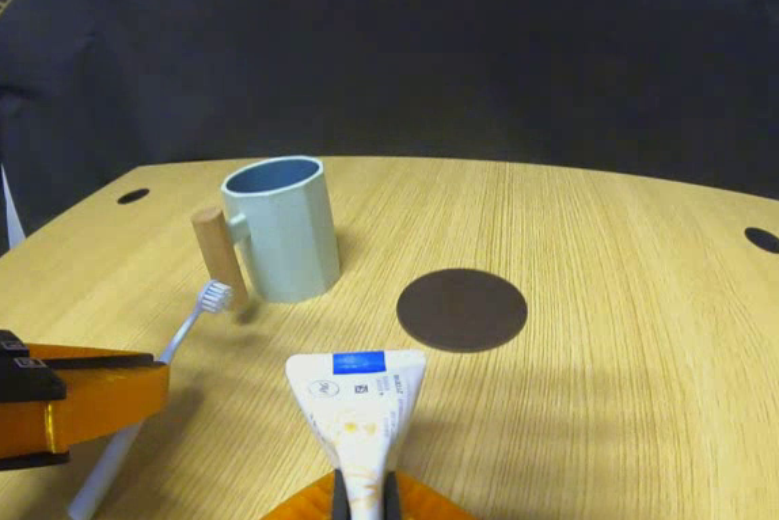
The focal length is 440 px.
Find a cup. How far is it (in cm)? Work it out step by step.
Location: (282, 228)
Edges: (200, 245), (332, 221)
Apparent size = sqrt((332 - 200)^2 + (245 - 221)^2) = 134 px
True size ≈ 10.1 cm
Distance from the camera = focal length * true size / apparent size = 440 * 10.1 / 134 = 33.2 cm
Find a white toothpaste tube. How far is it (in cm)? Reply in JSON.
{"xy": [356, 405], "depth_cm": 14.9}
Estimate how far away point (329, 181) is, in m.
0.542
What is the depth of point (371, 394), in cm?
15.2
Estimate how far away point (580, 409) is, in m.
0.223
